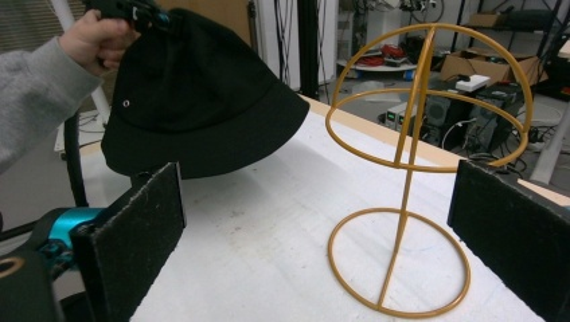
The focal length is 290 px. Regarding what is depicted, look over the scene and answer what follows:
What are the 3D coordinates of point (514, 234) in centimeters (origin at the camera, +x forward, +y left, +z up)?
(6.6, -5.3, -1.7)

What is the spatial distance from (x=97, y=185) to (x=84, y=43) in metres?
0.26

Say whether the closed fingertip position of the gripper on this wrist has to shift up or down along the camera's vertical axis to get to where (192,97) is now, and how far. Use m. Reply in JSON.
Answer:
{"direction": "up", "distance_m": 0.090}

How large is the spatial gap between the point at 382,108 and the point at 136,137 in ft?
7.72

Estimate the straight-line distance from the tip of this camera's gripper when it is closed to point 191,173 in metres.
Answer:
0.26

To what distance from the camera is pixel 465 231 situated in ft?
0.27

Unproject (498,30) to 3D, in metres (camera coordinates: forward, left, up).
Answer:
(2.644, -1.958, 1.205)

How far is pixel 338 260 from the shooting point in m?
0.34

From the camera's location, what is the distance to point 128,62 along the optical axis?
1.253ft

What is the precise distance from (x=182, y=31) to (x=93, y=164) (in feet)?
1.28

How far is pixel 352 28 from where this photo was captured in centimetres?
314.9

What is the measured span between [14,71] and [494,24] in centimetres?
337.3

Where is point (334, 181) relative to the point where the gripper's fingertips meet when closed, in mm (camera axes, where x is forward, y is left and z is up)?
(367, -73, -25)

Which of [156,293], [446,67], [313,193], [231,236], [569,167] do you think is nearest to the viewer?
[156,293]

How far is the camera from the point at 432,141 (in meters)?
1.69

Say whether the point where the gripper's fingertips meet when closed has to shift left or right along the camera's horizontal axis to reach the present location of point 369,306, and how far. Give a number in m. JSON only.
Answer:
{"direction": "right", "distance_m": 0.077}

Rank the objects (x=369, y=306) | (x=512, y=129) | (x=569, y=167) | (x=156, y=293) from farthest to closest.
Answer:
(x=512, y=129) → (x=569, y=167) → (x=156, y=293) → (x=369, y=306)

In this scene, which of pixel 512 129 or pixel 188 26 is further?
pixel 512 129

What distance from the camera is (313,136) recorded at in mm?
622

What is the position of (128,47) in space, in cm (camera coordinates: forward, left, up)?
(38.2, 20.5, 15.1)

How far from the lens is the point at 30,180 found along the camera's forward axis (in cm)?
182.3

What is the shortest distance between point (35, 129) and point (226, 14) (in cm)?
190.1

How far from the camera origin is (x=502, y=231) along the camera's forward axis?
0.228ft

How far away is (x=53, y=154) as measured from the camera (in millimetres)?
2086

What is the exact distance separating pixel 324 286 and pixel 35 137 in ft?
1.45

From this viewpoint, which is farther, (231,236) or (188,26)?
(231,236)
